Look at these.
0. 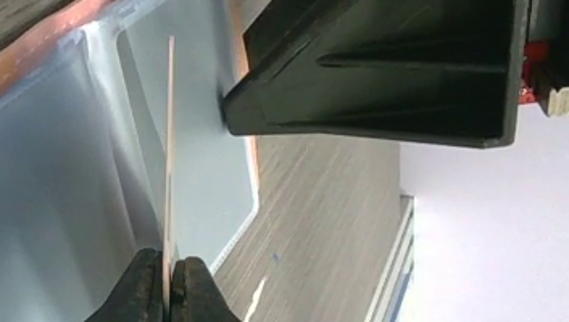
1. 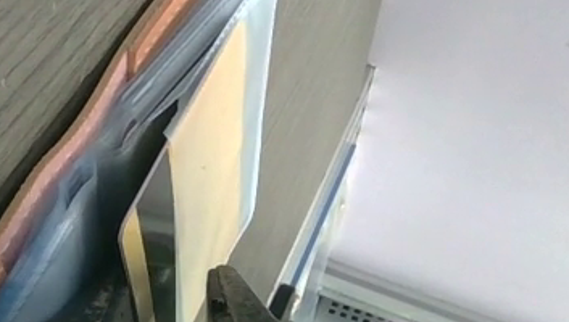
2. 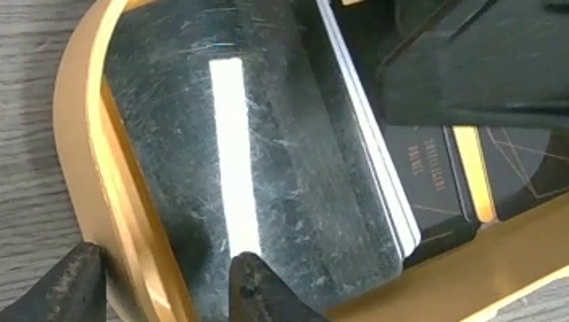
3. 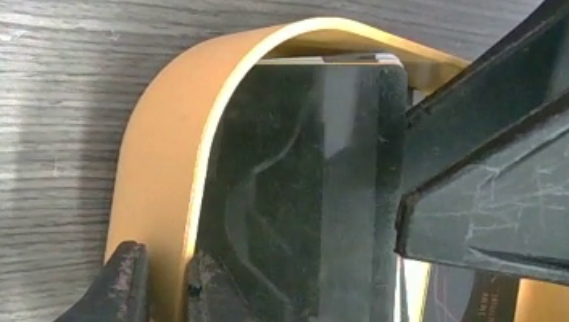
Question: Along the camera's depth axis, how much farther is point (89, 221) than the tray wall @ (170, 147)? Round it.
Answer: The depth of point (89, 221) minus the depth of the tray wall @ (170, 147) comes out to 2 cm.

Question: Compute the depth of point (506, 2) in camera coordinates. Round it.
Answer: Point (506, 2) sits 28 cm from the camera.

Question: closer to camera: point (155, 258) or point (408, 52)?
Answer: Between point (408, 52) and point (155, 258), the nearer to the camera turns out to be point (155, 258).

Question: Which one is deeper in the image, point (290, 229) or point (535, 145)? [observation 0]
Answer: Of the two, point (535, 145) and point (290, 229), the farther is point (535, 145).

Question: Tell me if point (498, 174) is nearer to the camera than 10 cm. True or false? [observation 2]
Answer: False.

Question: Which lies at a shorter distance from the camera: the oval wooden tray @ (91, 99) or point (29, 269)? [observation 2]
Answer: The nearer to the camera, of the oval wooden tray @ (91, 99) and point (29, 269), is the oval wooden tray @ (91, 99).

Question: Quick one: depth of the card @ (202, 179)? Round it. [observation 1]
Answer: From where the picture was taken, the card @ (202, 179) is about 15 cm away.

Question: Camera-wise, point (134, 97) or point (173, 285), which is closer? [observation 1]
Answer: Comparing point (134, 97) and point (173, 285), the smaller distance from the camera belongs to point (134, 97).

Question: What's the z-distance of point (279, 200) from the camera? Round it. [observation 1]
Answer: Point (279, 200) lies at roughly 35 cm from the camera.

